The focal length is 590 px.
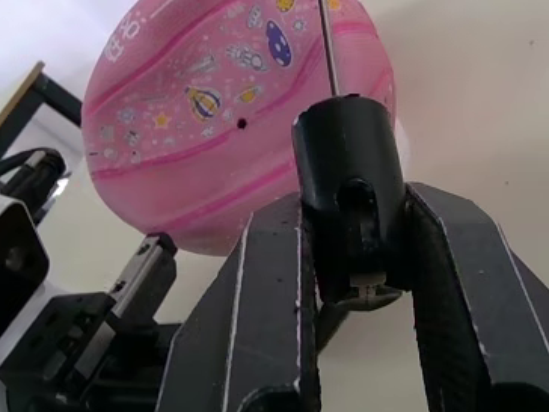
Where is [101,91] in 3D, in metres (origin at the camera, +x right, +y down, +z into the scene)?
(-0.097, -0.065, 0.333)

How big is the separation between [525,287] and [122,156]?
0.938ft

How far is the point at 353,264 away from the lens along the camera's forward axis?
0.293 feet

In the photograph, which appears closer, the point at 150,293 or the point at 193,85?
the point at 150,293

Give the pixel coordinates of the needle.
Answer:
(326, 43)

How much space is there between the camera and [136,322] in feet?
0.737

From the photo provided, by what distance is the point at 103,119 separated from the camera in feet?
1.092

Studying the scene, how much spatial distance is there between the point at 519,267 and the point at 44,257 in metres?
0.186

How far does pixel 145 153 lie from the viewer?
324 millimetres

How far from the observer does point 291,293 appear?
0.070m

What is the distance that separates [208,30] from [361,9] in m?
0.082

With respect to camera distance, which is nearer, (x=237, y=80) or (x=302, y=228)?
(x=302, y=228)

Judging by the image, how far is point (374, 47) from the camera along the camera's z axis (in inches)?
10.95

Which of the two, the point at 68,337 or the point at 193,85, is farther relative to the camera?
the point at 193,85

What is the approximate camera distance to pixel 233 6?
0.994 feet

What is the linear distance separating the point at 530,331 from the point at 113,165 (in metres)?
0.292

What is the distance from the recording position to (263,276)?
7.3 cm

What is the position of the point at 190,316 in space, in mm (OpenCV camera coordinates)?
(-10, 13, 70)
